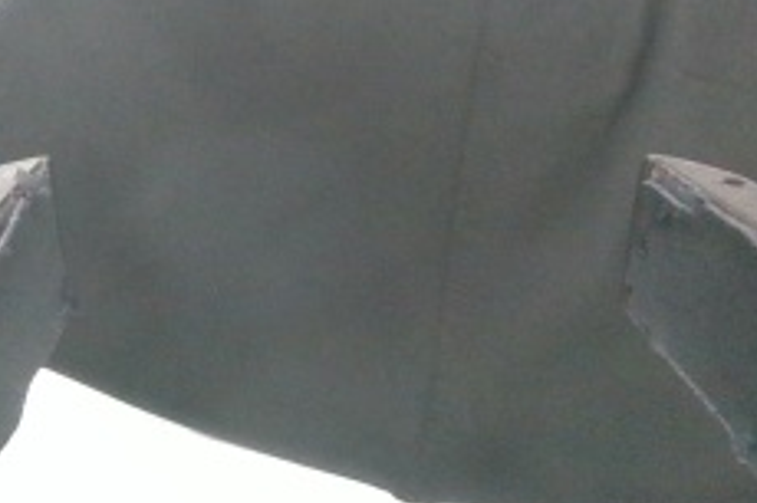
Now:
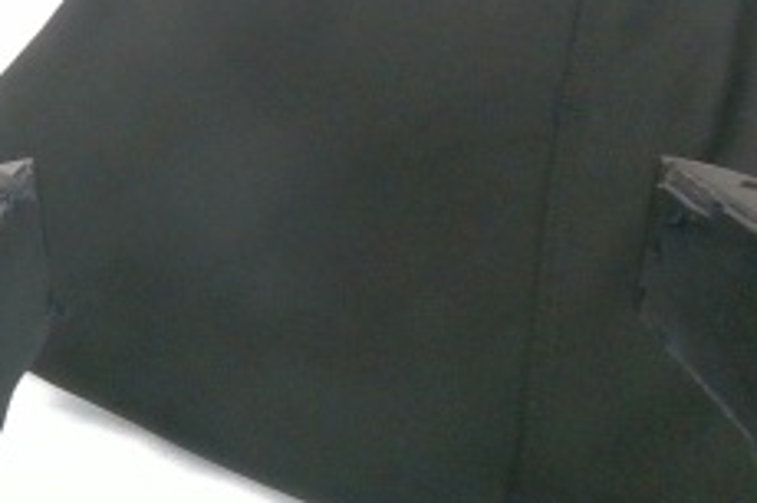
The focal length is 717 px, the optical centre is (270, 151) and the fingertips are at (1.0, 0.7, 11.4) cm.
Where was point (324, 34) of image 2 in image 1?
[250, 12]
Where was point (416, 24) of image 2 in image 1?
out of view
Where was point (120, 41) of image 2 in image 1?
[58, 26]
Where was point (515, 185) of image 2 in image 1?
[432, 137]
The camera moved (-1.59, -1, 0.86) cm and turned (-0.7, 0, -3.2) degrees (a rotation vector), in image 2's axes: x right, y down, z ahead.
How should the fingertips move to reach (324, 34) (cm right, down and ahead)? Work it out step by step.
In image 1: (250, 12)
Lens distortion: small
Without the rotation = (250, 12) rotated by (0.7, 0, 3.2) degrees = (258, 2)
Disparity in x = 258 - 324 = -66 px
Pixels from centre = 258 - 270 = -12 px
Depth = (focal length * move right - pixels from centre * move ahead) / disparity = (717 * (-1.59) - (-12) * 0.86) / (-66) = (-1140.03 - (-10.32)) / (-66) = -1129.71 / (-66) = 17.1 cm
Right of the camera = (x - centre x) * depth / focal length = (324 - 270) * 17.1 / 717 = 1.3 cm
Down from the camera = (y - centre y) * depth / focal length = (34 - 151) * 17.1 / 717 = -2.8 cm
Offset = (right, down, depth) - fingertips = (1.3, -2.8, 17.1) - (1.0, 0.7, 11.4) = (0.3, -3.5, 5.7) cm
Between the fingers? no
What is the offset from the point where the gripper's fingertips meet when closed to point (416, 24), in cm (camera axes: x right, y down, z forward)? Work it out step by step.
In image 1: out of view, so can't triangulate
Estimated depth ≈ 17.2 cm
Right of the camera = (x - centre x) * depth / focal length = (416 - 270) * 17.2 / 717 = 3.5 cm
Down from the camera = (y - centre y) * depth / focal length = (24 - 151) * 17.2 / 717 = -3.0 cm
Offset = (right, down, depth) - fingertips = (3.5, -3.0, 17.2) - (1.0, 0.7, 11.4) = (2.5, -3.7, 5.8) cm
Between the fingers? no
